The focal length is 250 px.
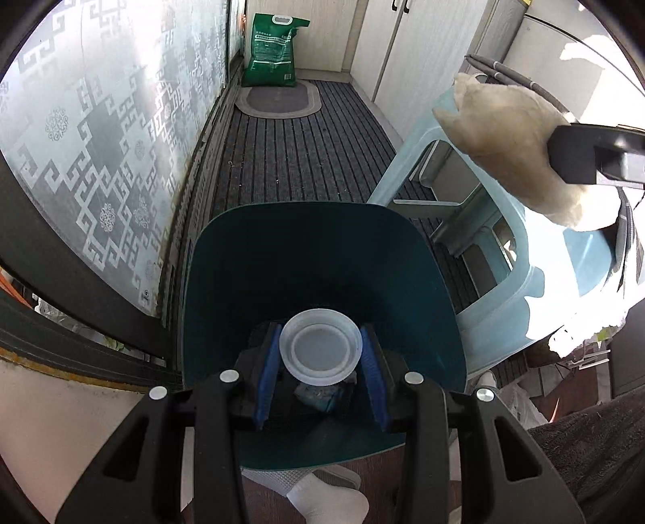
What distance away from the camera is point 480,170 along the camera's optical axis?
173 millimetres

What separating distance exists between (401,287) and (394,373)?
0.679ft

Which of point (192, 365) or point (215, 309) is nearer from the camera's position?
point (192, 365)

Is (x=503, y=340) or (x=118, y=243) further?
(x=118, y=243)

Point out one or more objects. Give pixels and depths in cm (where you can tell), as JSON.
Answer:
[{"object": "small oval mat", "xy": [278, 98], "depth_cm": 90.2}, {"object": "light blue plastic stool", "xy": [496, 250], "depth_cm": 48.0}, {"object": "frosted glass door", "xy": [100, 153]}, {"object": "dark striped floor", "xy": [302, 161], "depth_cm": 69.5}, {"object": "small see-through plastic lid", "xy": [320, 350]}, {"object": "green bag", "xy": [274, 53]}]

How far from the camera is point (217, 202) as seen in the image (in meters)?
0.57

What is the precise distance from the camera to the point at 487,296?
6.92 inches

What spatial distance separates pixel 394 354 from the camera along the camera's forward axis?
93 millimetres

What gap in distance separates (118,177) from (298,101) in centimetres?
96.7

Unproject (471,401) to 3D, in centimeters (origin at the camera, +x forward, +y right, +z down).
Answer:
(6.4, 5.2, 4.6)

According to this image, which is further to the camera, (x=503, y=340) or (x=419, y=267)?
(x=419, y=267)

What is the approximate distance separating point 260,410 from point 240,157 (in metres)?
0.74

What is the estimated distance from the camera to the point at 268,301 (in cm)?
38.1

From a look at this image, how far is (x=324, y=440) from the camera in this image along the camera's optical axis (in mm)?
186

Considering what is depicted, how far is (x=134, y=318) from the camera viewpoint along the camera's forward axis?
0.22 m

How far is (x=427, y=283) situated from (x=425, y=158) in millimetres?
572

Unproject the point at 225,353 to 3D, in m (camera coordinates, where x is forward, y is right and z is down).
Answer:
(0.244, -0.103, 0.094)

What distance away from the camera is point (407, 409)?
0.07 metres
